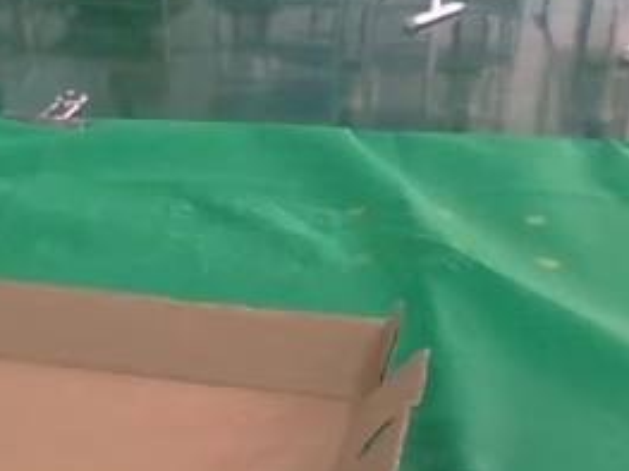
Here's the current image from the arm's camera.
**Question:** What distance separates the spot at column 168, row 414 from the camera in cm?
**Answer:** 38.3

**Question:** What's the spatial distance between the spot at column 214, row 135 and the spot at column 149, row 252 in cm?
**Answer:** 19.2

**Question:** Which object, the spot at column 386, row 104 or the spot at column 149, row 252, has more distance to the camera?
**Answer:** spot at column 386, row 104

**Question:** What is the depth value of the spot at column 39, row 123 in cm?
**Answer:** 73.9

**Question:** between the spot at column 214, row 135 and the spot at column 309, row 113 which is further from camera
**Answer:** spot at column 309, row 113

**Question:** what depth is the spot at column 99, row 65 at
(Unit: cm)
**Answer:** 347.7

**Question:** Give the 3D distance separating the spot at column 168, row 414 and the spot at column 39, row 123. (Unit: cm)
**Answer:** 41.9

